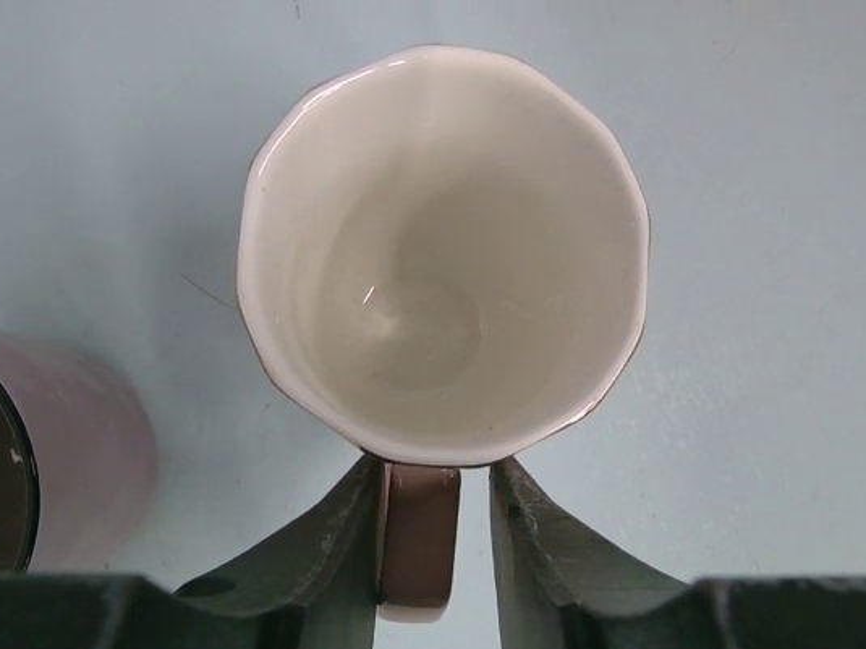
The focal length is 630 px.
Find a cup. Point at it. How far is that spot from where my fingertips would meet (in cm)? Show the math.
Where the fingertips would meet: at (437, 468), depth ≈ 14.9 cm
Cup: at (445, 230), depth ≈ 18.0 cm
Forward = object depth − fingertip depth = 18.0 − 14.9 = 3.1 cm
Right of the fingertips ≈ 0.2 cm
Down from the fingertips ≈ -6.4 cm
Distance = √(forward² + right² + down²) = √(3.1² + 0.2² + (-6.4)²) = 7.1 cm
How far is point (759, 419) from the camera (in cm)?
24.7
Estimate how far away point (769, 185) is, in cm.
24.7
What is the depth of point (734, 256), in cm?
24.6
